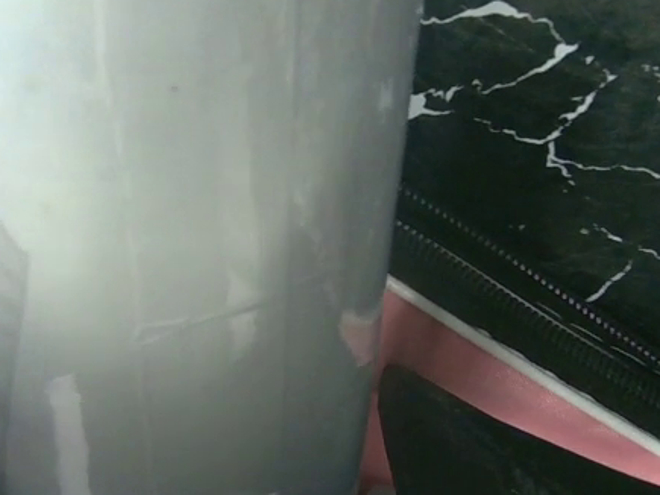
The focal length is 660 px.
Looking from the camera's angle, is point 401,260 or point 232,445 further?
point 401,260

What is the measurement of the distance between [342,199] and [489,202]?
57 millimetres

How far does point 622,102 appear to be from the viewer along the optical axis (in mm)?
121

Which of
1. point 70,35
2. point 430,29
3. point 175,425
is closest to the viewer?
point 70,35

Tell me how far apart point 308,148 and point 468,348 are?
7.1 centimetres

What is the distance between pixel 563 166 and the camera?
12.8cm

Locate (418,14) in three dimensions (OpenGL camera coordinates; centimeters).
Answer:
(1.0, 2.8, -8.6)

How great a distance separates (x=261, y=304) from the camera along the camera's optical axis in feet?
0.267

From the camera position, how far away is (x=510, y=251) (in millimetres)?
138

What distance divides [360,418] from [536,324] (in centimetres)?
4.5

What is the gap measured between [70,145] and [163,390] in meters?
0.034

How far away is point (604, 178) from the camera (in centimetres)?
12.9

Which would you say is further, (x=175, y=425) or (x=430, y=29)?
(x=430, y=29)

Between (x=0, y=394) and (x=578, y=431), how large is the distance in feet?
0.357

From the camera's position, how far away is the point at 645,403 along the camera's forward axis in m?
0.137

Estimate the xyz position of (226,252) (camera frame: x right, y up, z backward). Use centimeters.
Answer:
(-1.2, -0.1, -7.6)

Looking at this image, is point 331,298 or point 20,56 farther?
point 331,298

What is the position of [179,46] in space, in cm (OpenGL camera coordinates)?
(-1.5, 1.9, -6.4)

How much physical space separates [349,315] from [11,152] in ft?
0.164

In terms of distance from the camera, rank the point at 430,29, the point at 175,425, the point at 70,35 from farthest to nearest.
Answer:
the point at 430,29, the point at 175,425, the point at 70,35

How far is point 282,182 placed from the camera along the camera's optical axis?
0.249 feet

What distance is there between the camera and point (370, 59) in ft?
0.256

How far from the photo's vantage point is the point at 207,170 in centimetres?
7.1
